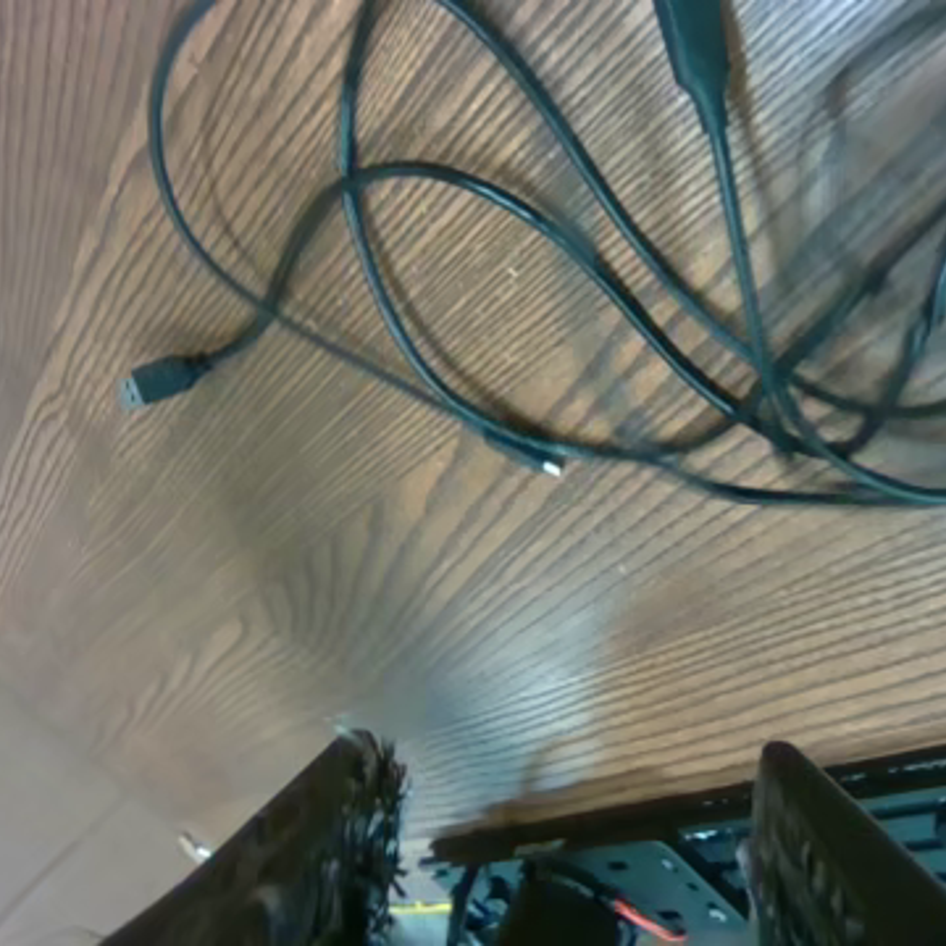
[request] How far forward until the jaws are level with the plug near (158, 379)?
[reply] The approach depth from the fingertips to the plug near (158, 379) is about 28.5 centimetres.
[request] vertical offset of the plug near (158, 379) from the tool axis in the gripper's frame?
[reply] The up/down offset of the plug near (158, 379) from the tool axis, in the gripper's frame, is 4.9 centimetres down.
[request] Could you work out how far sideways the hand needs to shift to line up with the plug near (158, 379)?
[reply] Laterally, the plug near (158, 379) lies away from the gripper tips by 19.1 centimetres left.
